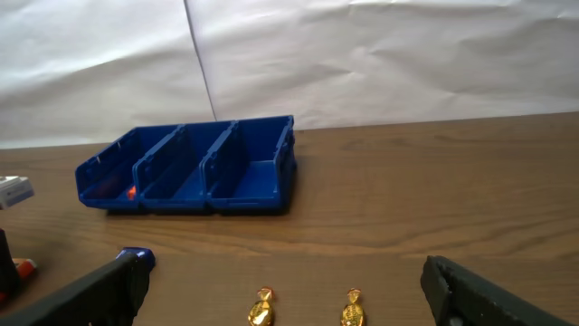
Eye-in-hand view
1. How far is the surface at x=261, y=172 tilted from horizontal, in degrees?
1 degree.
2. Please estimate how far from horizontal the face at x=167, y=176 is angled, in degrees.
83 degrees.
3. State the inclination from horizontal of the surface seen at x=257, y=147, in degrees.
80 degrees.
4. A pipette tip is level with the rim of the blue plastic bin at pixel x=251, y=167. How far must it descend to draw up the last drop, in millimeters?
77 mm.
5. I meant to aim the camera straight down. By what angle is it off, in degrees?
60 degrees.
